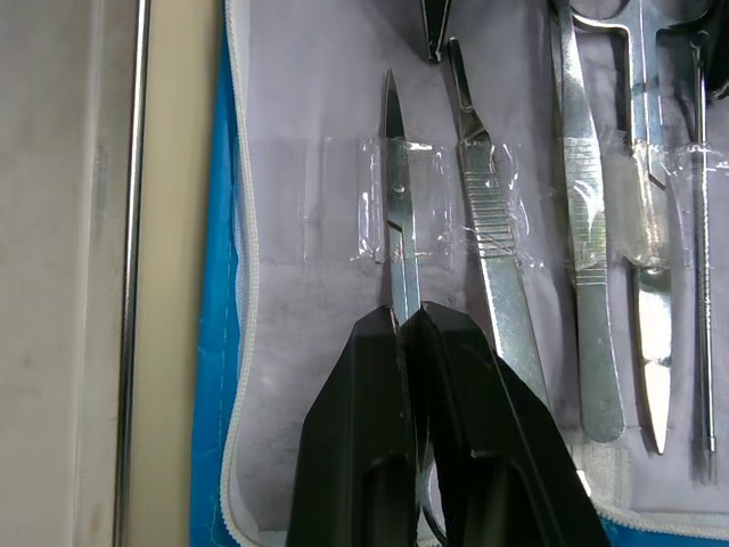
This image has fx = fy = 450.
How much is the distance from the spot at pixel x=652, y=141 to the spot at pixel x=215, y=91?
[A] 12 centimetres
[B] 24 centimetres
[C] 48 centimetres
A
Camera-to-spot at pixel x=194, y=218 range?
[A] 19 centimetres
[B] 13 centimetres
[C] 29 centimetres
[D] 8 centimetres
B
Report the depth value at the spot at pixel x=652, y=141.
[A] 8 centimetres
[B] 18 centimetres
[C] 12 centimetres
C
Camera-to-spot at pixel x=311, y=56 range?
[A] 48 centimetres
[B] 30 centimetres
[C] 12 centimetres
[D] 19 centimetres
C
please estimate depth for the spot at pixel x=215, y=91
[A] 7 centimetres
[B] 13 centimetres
B
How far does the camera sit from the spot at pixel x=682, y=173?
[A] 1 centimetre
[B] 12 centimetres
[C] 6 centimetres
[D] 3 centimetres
B
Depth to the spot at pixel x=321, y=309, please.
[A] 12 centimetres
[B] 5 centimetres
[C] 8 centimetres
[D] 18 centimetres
A
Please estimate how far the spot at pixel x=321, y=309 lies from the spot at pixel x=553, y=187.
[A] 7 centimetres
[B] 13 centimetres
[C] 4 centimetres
A
